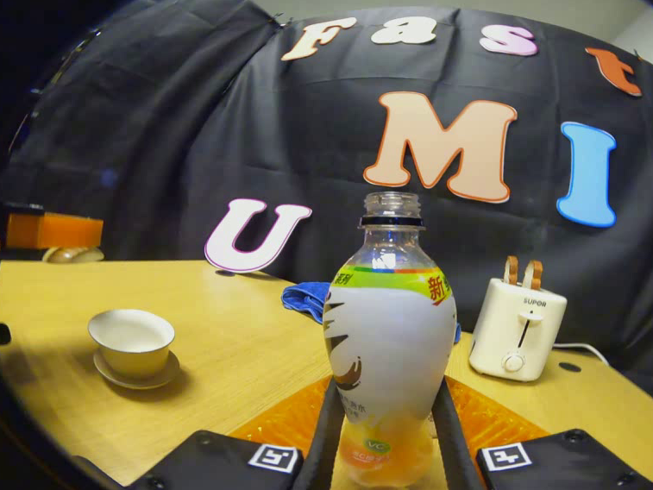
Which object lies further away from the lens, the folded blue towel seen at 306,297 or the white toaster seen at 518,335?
The folded blue towel

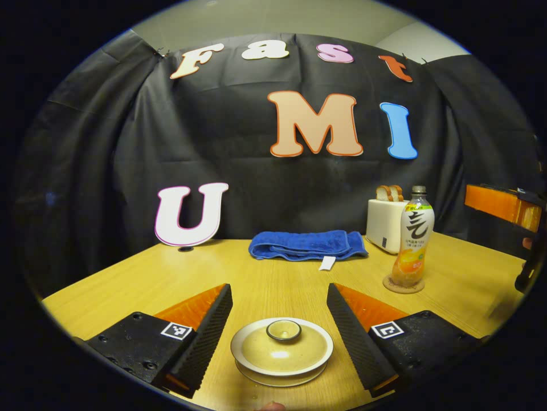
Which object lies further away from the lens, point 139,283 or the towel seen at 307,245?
The towel seen at 307,245

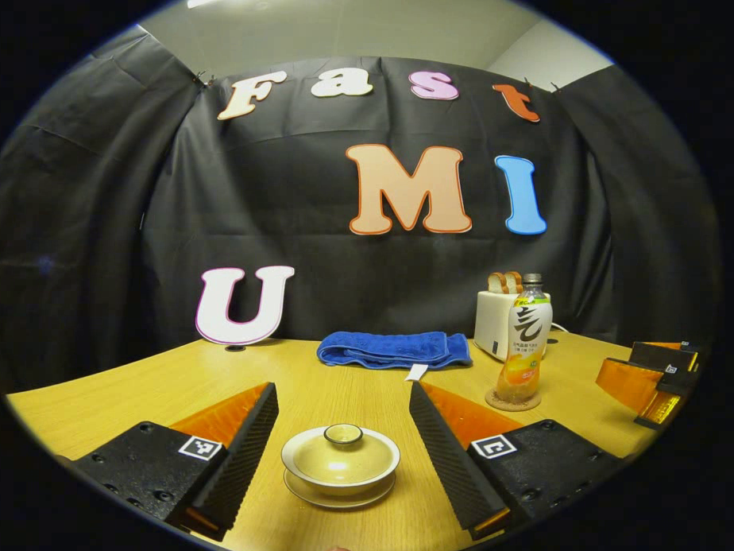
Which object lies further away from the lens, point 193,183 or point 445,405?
Point 193,183

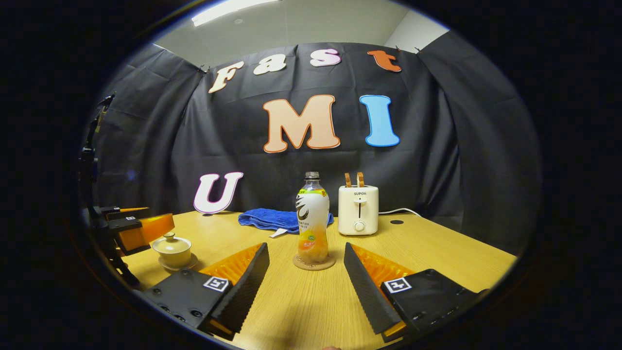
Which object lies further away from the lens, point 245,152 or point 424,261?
Point 245,152

